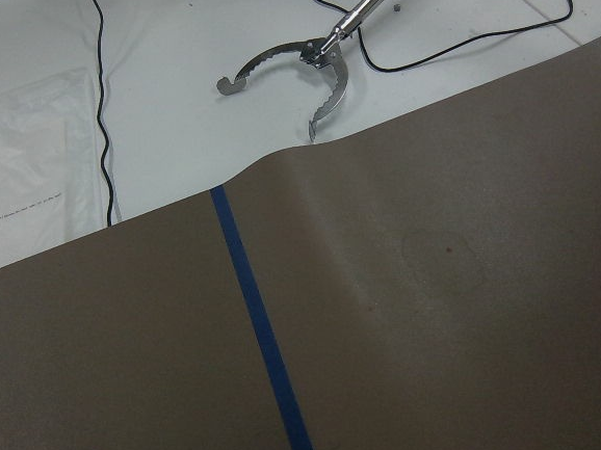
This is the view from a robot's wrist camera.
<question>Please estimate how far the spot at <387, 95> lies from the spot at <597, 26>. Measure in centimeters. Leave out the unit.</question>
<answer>24</answer>
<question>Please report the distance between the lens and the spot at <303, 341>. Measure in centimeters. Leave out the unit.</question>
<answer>27</answer>
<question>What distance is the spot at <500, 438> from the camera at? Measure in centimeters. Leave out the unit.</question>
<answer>23</answer>
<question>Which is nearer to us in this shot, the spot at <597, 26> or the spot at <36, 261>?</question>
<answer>spot at <36, 261></answer>
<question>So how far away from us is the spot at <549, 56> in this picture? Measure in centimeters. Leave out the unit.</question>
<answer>52</answer>
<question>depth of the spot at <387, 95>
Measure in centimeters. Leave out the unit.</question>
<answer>53</answer>
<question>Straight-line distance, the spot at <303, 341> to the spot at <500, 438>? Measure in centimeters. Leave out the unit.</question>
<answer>11</answer>
